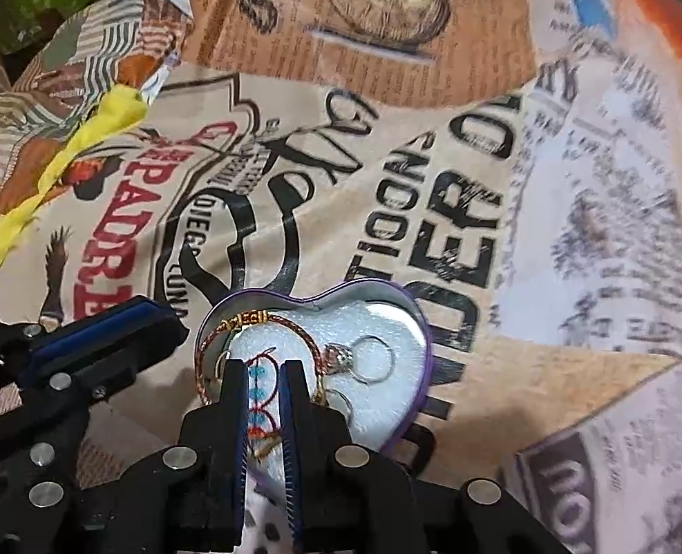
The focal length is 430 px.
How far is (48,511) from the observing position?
52mm

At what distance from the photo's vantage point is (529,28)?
14.07 inches

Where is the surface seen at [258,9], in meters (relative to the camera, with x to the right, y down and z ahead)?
(-0.067, -0.255, 0.344)

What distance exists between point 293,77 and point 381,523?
36.4 cm

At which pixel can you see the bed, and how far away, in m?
(408, 228), 0.214 m

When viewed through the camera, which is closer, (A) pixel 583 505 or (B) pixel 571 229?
(A) pixel 583 505

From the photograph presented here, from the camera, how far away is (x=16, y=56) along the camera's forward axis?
1.10m

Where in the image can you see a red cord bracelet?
(267, 317)

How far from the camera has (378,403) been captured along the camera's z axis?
166mm

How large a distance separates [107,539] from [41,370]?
81 millimetres

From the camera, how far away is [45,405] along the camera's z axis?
3.70 inches

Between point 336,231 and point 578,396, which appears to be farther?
point 336,231

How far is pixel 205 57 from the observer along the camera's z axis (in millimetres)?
360

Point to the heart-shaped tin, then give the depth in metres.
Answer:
[412,313], 0.170 metres

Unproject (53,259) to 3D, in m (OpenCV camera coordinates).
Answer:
(-0.182, -0.011, 0.229)

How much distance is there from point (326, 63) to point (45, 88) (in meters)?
0.73

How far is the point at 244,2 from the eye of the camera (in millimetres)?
344

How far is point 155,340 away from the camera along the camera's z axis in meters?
0.13

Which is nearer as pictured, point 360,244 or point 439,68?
point 360,244

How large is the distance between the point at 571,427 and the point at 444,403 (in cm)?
6.0
